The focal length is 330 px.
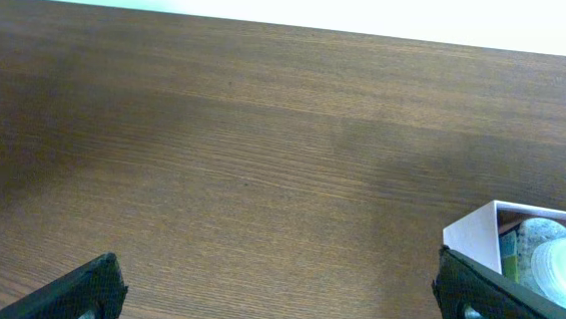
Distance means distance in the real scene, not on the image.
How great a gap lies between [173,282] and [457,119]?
1.222 ft

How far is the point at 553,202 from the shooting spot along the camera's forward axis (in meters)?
0.349

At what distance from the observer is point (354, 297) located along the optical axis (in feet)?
1.023

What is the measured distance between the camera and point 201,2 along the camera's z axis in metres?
0.474

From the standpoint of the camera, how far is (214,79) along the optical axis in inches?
17.14

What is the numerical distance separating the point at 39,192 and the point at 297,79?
0.335 metres

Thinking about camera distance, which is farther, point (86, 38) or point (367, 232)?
point (86, 38)

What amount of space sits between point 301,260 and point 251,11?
0.355 meters

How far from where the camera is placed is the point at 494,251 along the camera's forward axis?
0.240 m

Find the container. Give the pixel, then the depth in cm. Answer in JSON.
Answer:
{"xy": [476, 239], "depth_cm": 27.0}

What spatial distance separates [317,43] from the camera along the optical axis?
46.0 centimetres

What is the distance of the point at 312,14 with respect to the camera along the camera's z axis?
0.459 m

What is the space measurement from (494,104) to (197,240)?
1.292 feet

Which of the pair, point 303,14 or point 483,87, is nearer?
point 483,87

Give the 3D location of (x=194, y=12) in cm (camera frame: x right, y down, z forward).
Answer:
(-13.5, -22.5, 49.2)

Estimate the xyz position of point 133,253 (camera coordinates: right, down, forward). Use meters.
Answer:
(-0.154, 0.096, 0.334)

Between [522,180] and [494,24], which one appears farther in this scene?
[494,24]

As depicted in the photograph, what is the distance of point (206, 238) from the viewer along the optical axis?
0.340 metres
